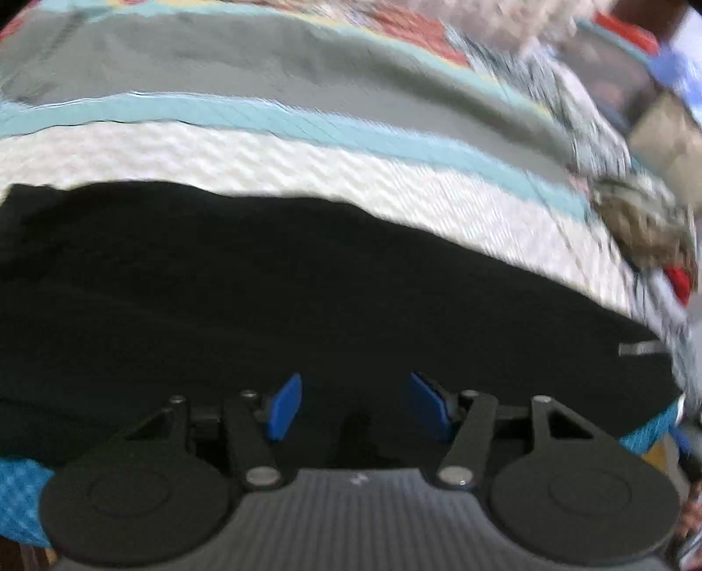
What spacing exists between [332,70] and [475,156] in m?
0.276

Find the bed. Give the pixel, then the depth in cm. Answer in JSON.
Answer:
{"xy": [263, 167], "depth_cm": 31.1}

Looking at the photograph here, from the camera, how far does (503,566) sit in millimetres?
34

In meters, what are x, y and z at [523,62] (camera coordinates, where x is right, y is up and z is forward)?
(0.591, 0.861, 0.823)

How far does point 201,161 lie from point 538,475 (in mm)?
354

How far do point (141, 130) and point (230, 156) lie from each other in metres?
0.133

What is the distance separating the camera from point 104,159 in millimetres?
244

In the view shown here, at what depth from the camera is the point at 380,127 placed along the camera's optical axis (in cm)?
43.4

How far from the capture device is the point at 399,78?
1.530 feet

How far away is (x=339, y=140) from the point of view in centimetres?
38.5

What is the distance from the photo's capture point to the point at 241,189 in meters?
0.281

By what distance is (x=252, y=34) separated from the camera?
38.1cm

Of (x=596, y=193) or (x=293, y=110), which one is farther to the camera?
(x=596, y=193)

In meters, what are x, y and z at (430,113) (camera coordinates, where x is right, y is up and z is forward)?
(0.126, 0.330, 0.496)

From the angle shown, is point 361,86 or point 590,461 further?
point 361,86

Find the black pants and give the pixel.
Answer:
(263, 286)

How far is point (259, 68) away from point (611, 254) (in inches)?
27.37

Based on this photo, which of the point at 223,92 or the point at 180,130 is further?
the point at 223,92

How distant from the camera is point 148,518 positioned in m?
0.042
